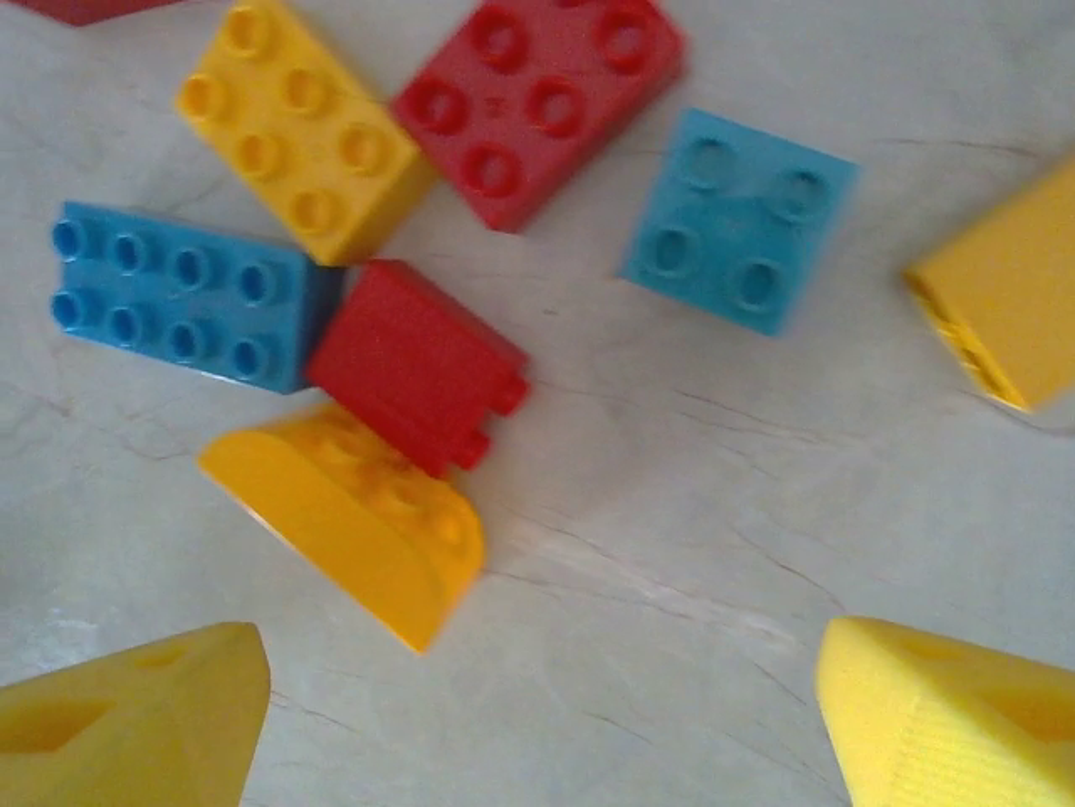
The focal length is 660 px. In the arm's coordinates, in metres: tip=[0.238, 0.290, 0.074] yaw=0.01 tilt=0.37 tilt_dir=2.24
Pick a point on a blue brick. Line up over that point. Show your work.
Blue brick: pixel (744, 202)
Spot straight below the gripper: (600, 514)
Error right in the image ≈ 0.028 m
Error up in the image ≈ 0.066 m
Image right, in the arm's axes = (cos(yaw), sin(yaw)) = (cos(0.01), sin(0.01)) = (1.000, 0.010)
Image up, in the arm's axes = (-sin(yaw), cos(yaw)) = (-0.010, 1.000)
Move = error right · image right + error up · image up = 0.028 · (1.000, 0.010) + 0.066 · (-0.010, 1.000) = (0.027, 0.066) m
New position = tip + move = (0.238, 0.290) + (0.027, 0.066) = (0.265, 0.356) m
Distance to move = √(0.027² + 0.066²) = 0.071 m
Lined up already (within 0.02 m)? 0.071 ≥ 0.02, so no
